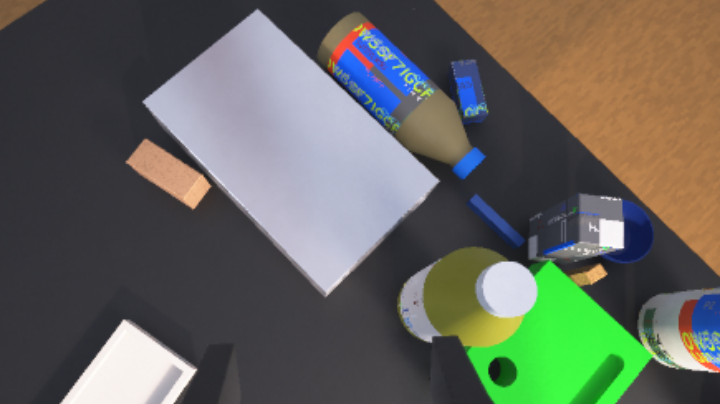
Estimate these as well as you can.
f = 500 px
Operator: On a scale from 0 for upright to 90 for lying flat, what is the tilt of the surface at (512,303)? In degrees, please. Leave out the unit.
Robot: 90
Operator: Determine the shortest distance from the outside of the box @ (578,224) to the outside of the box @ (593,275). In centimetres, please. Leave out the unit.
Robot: 0.7
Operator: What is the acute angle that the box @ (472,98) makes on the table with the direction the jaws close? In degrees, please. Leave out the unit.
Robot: 83
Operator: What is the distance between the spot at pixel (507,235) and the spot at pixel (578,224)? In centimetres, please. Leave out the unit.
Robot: 8.5
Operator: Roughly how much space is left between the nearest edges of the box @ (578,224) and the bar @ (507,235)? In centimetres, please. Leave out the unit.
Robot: 0.8
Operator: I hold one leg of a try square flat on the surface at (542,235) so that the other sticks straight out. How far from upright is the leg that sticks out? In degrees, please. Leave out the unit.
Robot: 90
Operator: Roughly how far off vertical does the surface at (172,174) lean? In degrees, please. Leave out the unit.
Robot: 90
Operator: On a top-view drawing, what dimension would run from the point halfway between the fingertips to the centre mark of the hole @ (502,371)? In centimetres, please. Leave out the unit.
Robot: 14.7
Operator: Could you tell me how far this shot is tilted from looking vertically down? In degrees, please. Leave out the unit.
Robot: 15
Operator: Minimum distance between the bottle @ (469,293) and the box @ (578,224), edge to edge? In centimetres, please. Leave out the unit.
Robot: 6.9
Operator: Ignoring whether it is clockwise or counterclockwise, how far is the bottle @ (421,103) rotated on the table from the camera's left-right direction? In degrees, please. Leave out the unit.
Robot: 46
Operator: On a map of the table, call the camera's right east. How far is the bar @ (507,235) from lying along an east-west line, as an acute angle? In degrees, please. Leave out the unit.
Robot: 45
